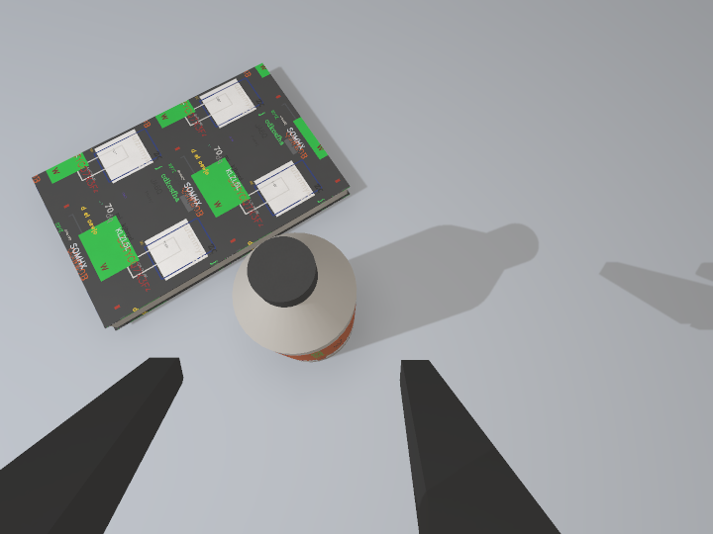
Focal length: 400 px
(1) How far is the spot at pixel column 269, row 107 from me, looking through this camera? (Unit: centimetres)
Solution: 35.3 cm.
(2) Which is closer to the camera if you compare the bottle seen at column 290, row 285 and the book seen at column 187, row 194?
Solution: The bottle.
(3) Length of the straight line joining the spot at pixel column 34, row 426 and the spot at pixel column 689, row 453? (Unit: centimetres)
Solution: 48.4 cm.
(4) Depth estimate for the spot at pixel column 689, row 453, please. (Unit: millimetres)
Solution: 297 mm.
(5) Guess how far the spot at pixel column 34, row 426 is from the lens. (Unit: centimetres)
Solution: 29.2 cm.
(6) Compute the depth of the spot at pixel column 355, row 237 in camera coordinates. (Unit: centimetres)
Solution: 33.7 cm.
